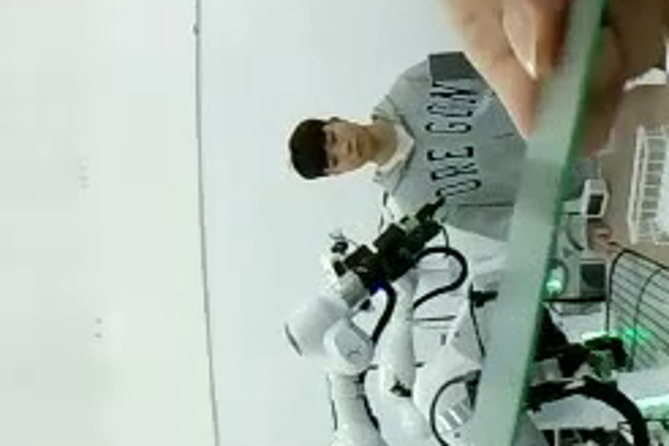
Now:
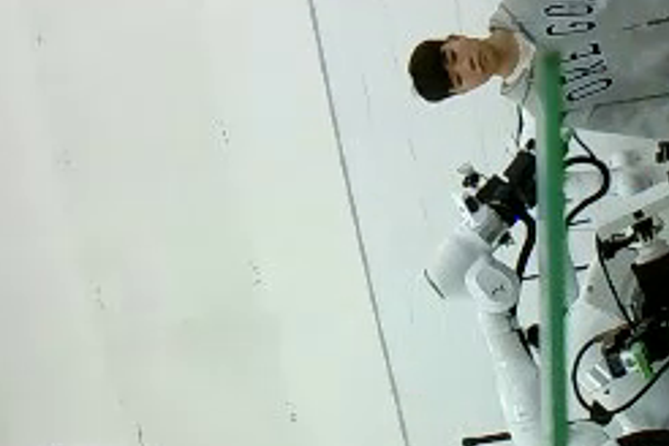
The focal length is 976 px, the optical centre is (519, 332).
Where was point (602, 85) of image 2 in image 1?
[470, 186]
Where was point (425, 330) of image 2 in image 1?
[256, 406]
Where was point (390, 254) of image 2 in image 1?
[233, 326]
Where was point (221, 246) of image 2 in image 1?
[70, 291]
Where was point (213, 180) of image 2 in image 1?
[73, 225]
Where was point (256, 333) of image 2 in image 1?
[91, 384]
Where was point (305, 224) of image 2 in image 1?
[155, 283]
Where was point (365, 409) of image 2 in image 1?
out of view
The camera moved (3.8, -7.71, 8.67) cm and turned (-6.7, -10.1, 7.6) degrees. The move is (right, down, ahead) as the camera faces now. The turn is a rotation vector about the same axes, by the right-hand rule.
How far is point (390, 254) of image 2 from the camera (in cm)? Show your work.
Same point in image 1: (233, 326)
Lens distortion: too large to triangulate
Depth by eye ~ 537.0 cm
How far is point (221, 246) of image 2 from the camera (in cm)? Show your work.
Same point in image 1: (70, 291)
Lens distortion: too large to triangulate
Depth by eye ~ 530.4 cm
